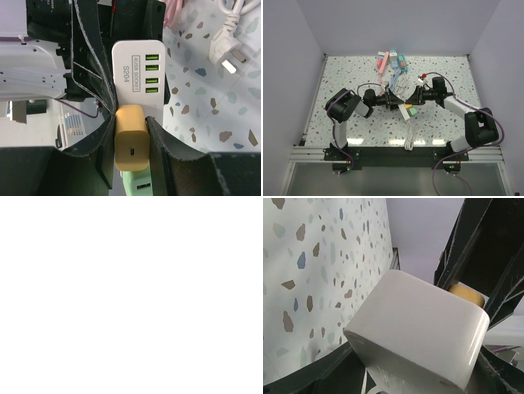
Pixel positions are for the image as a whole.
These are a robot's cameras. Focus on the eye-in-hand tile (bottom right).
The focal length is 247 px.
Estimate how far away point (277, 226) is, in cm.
19.4
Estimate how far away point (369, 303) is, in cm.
9.3
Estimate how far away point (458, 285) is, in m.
0.183
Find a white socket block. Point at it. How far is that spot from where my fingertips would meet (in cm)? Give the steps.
Where the fingertips would meet: pixel (414, 339), depth ≈ 14.8 cm
White socket block: pixel (418, 334), depth ≈ 8.7 cm
Forward = object depth − fingertip depth = 8.7 − 14.8 = -6.1 cm
Right of the fingertips ≈ 0.5 cm
Down from the fingertips ≈ -1.2 cm
Straight-line distance = √(forward² + right² + down²) = √((-6.1)² + 0.5² + (-1.2)²) = 6.2 cm
